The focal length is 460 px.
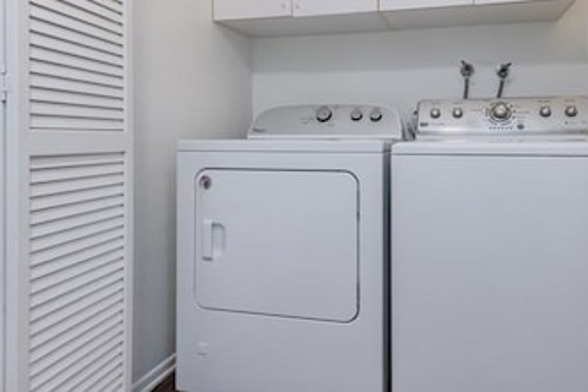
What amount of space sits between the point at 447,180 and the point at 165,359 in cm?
136

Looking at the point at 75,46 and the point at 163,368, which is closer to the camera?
the point at 75,46

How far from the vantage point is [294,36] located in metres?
2.42

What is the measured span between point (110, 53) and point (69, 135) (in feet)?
1.02

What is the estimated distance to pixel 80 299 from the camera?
1.43m

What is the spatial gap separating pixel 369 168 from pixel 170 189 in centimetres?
88

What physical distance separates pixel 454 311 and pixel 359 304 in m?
0.32

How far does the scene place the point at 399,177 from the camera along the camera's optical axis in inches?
58.5

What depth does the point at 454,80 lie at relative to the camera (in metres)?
2.14

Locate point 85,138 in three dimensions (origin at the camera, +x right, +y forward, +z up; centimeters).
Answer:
(-57, 136, 17)

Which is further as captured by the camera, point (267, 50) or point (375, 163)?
point (267, 50)

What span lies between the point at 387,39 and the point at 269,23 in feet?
1.96

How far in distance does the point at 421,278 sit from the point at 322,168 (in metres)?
0.49

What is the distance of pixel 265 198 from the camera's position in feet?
5.56

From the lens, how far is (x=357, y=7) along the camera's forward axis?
6.24ft

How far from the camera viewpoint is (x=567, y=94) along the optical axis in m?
1.96

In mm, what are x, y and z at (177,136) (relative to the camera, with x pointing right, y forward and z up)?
(-468, 1979, 256)

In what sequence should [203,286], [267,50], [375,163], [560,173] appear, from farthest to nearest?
[267,50] → [203,286] → [375,163] → [560,173]

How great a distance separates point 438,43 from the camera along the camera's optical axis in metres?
2.16

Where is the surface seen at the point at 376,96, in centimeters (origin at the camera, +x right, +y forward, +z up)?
(43, 230, 52)

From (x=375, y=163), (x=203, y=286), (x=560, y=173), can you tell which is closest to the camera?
(x=560, y=173)

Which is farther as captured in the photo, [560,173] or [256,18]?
[256,18]

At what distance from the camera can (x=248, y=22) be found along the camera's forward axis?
2161mm
